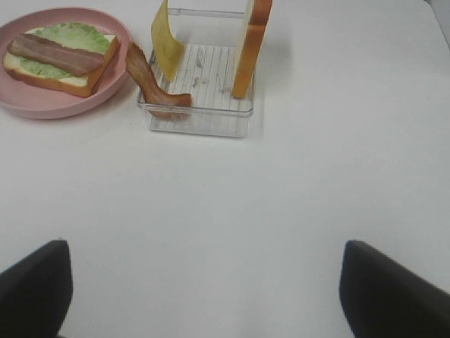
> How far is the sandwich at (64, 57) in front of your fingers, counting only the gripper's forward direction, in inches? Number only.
15.8
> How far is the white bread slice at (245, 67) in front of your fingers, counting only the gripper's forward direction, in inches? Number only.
14.1
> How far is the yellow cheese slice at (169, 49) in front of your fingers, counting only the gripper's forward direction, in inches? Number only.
16.9
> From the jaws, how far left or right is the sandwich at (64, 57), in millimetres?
171 to the left
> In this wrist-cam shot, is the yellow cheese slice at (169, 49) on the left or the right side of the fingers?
left
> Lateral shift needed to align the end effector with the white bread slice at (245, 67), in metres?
0.052 to the right
